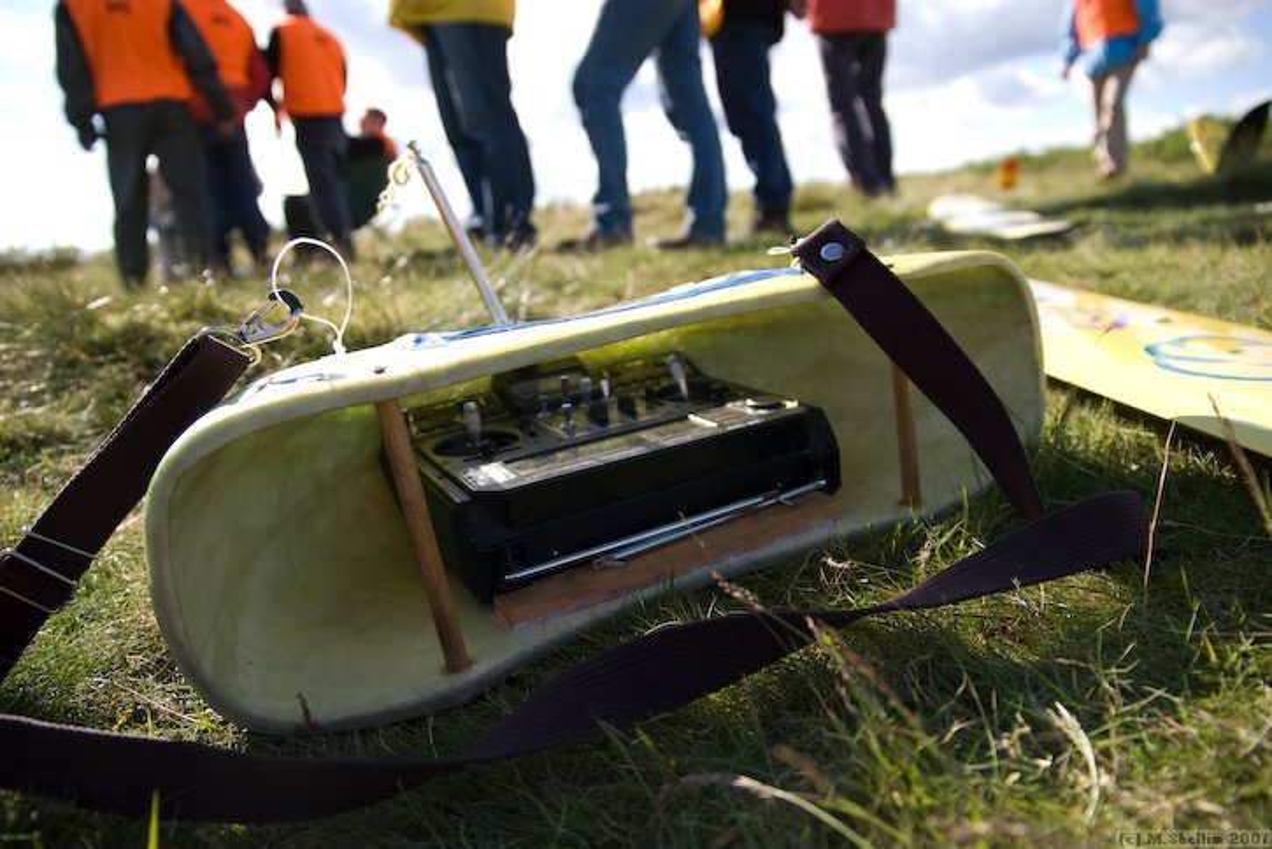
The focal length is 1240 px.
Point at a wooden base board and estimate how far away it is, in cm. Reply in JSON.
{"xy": [664, 560], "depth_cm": 67.1}
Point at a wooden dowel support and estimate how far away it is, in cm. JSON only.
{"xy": [421, 532], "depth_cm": 57.7}
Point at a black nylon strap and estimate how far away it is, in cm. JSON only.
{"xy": [921, 355], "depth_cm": 61.5}
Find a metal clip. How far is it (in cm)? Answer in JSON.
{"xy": [258, 325], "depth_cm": 64.3}
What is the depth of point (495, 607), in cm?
64.5
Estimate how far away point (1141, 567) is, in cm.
59.4
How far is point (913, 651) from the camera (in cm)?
55.4
